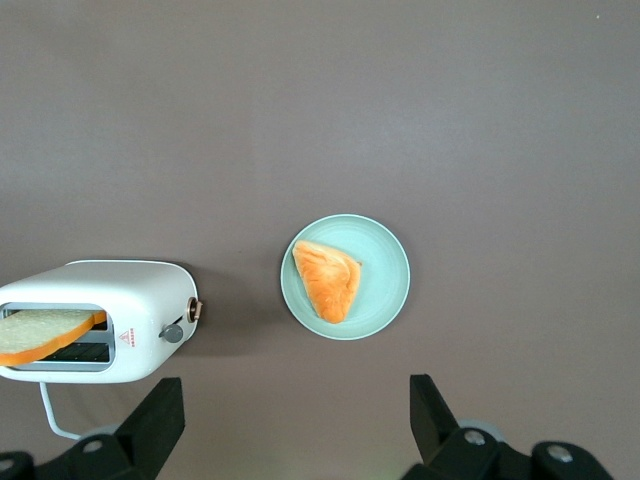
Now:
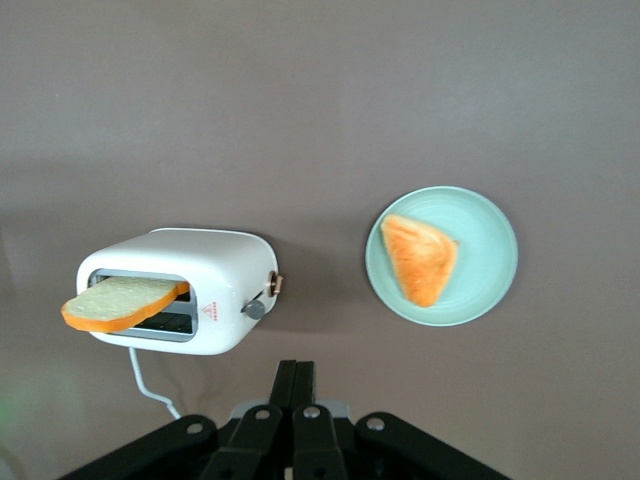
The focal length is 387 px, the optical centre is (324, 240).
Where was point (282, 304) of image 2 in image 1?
[203, 329]
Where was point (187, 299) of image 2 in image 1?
[104, 328]
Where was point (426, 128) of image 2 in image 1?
[328, 164]
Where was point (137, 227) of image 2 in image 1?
[51, 260]
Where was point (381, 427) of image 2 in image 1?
on the gripper
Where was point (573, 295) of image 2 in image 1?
[458, 305]
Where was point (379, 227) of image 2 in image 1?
[291, 252]
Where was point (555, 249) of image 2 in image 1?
[441, 266]
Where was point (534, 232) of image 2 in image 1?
[423, 252]
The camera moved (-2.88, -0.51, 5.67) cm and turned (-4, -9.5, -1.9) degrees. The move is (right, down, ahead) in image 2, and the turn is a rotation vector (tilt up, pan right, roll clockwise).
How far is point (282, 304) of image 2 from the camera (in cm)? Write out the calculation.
In image 1: (203, 329)
Lens distortion: small
Corrected for the turn = (203, 329) rotated by (4, 9.5, 1.9) degrees = (269, 295)
Disparity in x = 269 − 282 = -13 px
Pixels from centre = 269 − 324 = -55 px
Depth = (focal length × move right − pixels from centre × move ahead) / disparity = (387 × (-2.88) − (-55) × 5.67) / (-13) = (-1114.56 − (-311.85)) / (-13) = -802.71 / (-13) = 61.7 cm
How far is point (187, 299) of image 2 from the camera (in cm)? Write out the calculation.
In image 1: (104, 328)
Lens distortion: small
Corrected for the turn = (104, 328) rotated by (4, 9.5, 1.9) degrees = (182, 289)
Disparity in y = 289 − 299 = -10 px
Pixels from centre = 289 − 240 = 49 px
Depth = (focal length × move down − pixels from centre × move ahead) / disparity = (387 × (-0.51) − 49 × 5.67) / (-10) = (-197.37 − 277.83) / (-10) = -475.2 / (-10) = 47.5 cm
